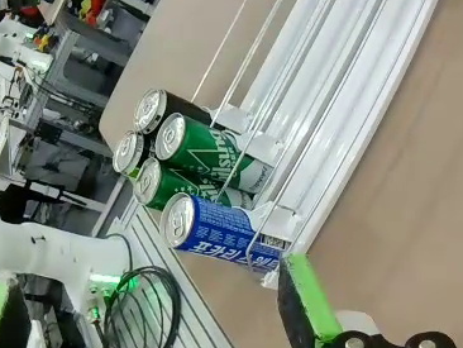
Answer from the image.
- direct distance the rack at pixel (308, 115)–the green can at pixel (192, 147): 15 centimeters
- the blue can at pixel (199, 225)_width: 5 centimeters
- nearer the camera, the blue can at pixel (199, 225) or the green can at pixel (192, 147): the blue can
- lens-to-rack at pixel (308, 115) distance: 51 centimeters
